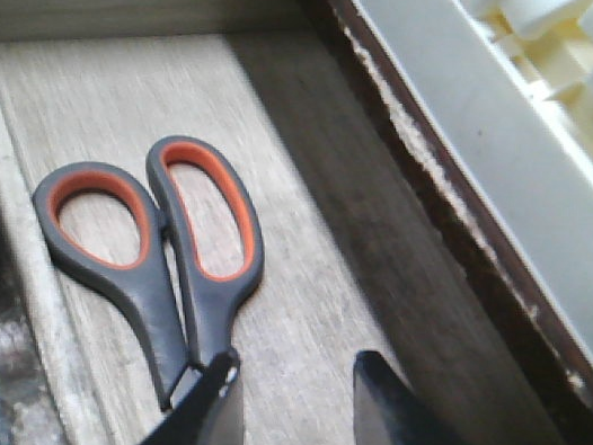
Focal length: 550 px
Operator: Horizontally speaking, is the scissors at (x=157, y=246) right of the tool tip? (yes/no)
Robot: No.
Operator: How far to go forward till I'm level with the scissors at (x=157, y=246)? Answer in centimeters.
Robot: 8.2 cm.
